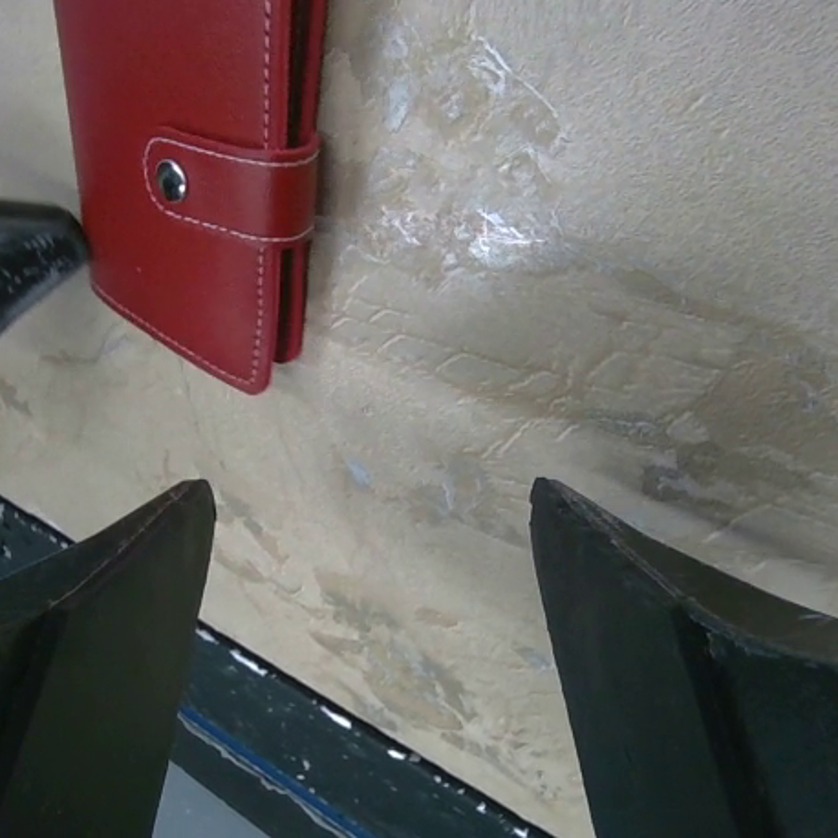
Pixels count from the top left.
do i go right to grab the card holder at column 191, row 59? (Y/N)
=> N
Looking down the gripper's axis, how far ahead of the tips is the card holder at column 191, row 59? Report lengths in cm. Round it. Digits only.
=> 7
